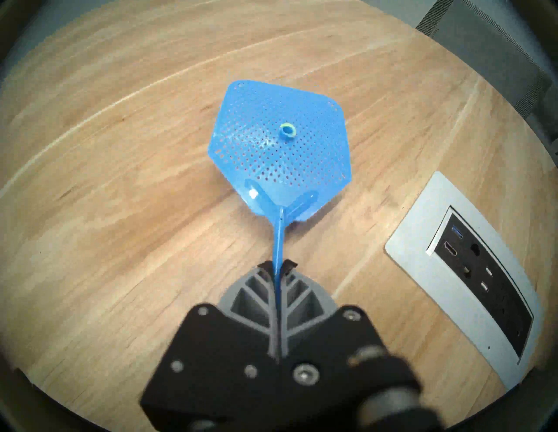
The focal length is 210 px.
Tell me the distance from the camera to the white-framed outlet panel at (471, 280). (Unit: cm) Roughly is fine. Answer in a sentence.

The white-framed outlet panel at (471, 280) sits 15 cm from the camera.

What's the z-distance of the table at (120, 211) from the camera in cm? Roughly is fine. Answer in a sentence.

The table at (120, 211) lies at roughly 14 cm from the camera.

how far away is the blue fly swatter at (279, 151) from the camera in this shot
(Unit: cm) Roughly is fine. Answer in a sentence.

Looking through the camera, the blue fly swatter at (279, 151) is about 15 cm away.

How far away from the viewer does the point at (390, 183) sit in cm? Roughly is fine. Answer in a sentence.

Measured from the camera, the point at (390, 183) is 18 cm away.

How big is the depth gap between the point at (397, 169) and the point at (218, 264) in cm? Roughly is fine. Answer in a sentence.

Relative to the camera, the point at (397, 169) is deeper than the point at (218, 264) by 6 cm.

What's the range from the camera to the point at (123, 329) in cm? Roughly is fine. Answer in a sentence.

Judging by eye, the point at (123, 329) is 11 cm from the camera.

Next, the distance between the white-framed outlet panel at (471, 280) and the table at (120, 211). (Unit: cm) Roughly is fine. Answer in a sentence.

The actual distance between the white-framed outlet panel at (471, 280) and the table at (120, 211) is close to 29 cm.

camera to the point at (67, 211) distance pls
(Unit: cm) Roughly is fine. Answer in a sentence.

The distance between the lens and the point at (67, 211) is 14 cm.

